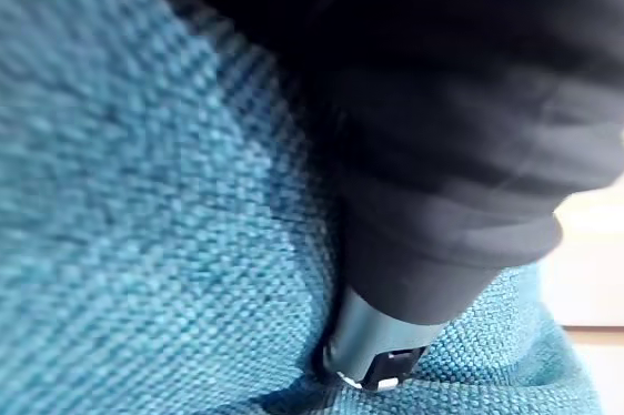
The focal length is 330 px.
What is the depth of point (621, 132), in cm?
6.7
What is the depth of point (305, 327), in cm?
8.1
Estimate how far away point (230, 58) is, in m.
0.067
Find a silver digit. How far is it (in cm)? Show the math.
Location: (368, 348)
Opposite edges: (333, 331), (417, 360)
Size in pixels = √((417 − 333)² + (360 − 331)²) = 89 px
True size ≈ 2.2 cm
Distance from the camera = focal length × true size ÷ size in pixels = 330 × 2.2 ÷ 89 = 8.2 cm
